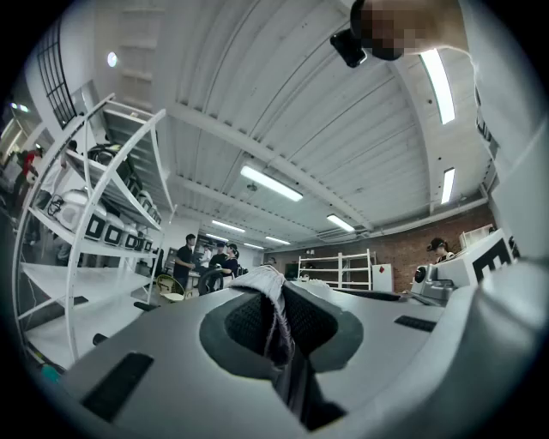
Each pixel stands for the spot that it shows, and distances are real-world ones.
What is the distance between point (353, 148) and point (356, 274), measured point to point? Tell me briefly.
Answer:
About 4.01 m, straight-line.
Tell me how far it is between point (244, 236) and point (383, 234). Answer in a sentence.
Answer:
They're about 5.19 m apart.
in the picture how much farther away point (244, 236) is than point (211, 137)
Answer in a sentence.
Answer:
The gap is 3.72 m.
Find the depth of point (383, 234). Tell me briefly.
Answer:
Approximately 3.40 m.
